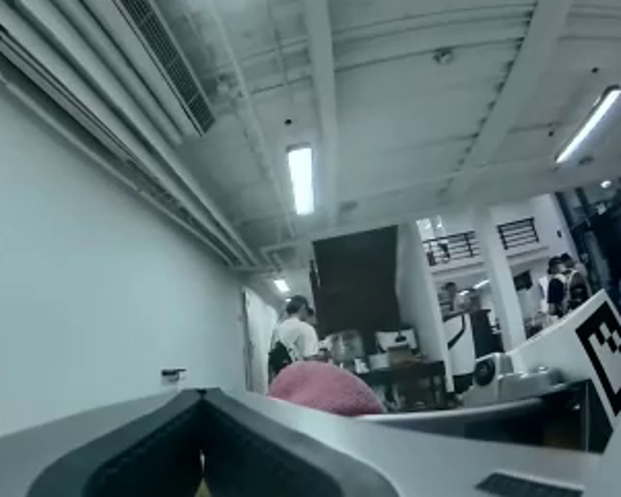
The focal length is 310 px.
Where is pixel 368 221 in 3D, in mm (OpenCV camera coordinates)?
(801, -364, 4510)

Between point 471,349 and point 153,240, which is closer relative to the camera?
point 153,240

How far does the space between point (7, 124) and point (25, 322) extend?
1.025 m

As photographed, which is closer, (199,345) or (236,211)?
(199,345)

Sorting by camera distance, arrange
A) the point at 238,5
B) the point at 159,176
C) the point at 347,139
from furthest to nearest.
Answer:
the point at 347,139, the point at 159,176, the point at 238,5

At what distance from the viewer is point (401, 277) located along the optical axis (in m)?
4.876

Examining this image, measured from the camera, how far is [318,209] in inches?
151.83

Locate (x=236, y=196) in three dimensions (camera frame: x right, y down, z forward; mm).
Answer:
(-791, -568, 3343)

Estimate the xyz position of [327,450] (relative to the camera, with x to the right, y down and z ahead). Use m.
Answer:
(0.007, 0.048, 0.070)

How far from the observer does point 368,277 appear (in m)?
4.947

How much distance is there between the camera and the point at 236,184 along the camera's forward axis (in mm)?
3138

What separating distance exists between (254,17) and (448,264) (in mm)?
4063

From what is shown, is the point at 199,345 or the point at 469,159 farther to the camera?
the point at 469,159

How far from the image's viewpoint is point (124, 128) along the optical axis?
5.209 feet

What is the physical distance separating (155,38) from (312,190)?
6.146ft

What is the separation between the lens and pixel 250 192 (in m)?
3.331

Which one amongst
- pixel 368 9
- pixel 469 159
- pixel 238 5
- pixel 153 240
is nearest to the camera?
pixel 238 5

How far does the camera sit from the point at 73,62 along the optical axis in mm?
1106

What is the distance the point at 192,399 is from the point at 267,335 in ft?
19.249

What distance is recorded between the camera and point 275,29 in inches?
65.99

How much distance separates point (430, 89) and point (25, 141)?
288.9 cm

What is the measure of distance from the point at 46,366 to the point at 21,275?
46.8 cm

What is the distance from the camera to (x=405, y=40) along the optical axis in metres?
1.972
